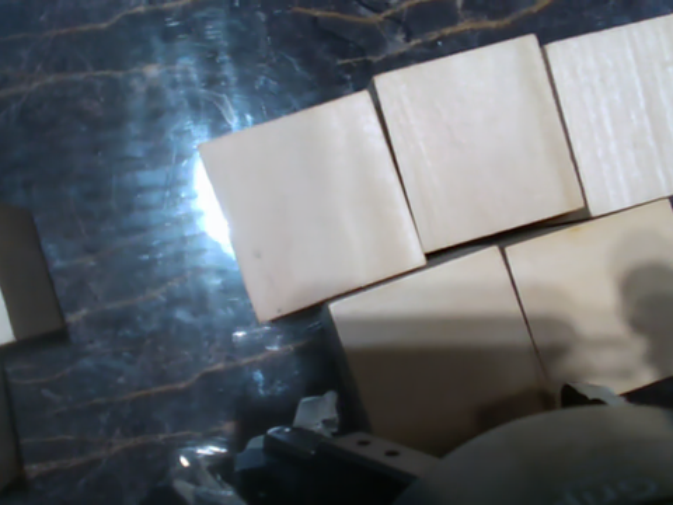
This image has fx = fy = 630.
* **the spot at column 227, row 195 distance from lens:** 7.9 in.
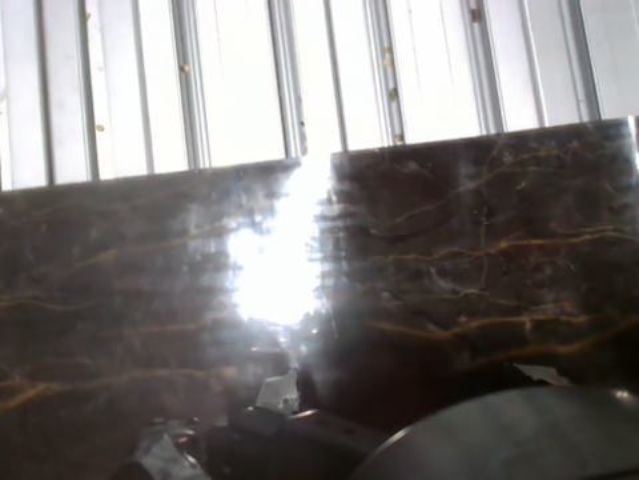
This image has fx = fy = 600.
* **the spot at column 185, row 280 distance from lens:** 10.4 in.
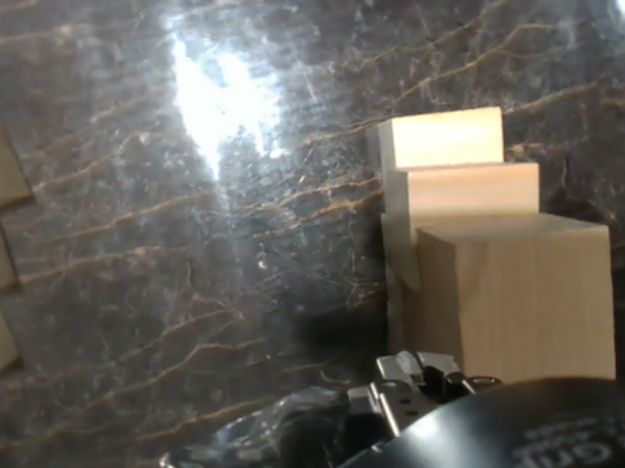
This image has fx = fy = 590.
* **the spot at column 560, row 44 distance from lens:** 15.0 in.
